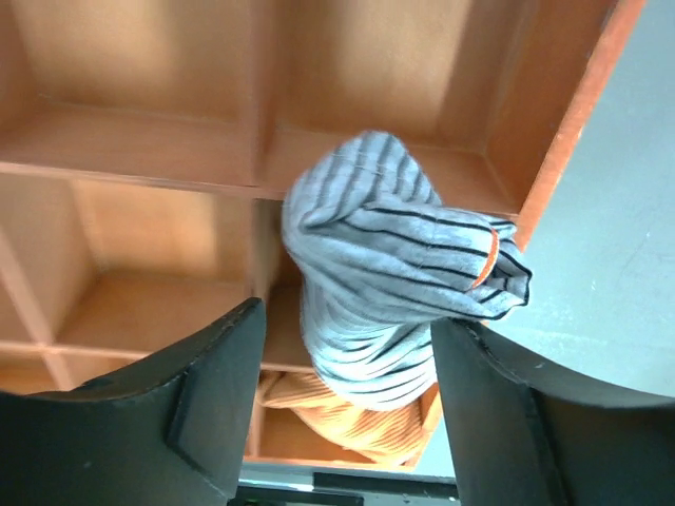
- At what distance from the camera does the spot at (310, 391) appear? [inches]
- 7.0 in.
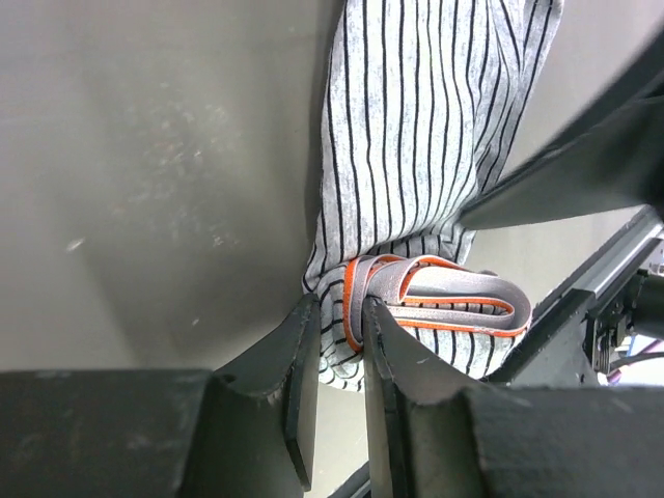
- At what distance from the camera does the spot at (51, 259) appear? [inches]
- 3.8 in.
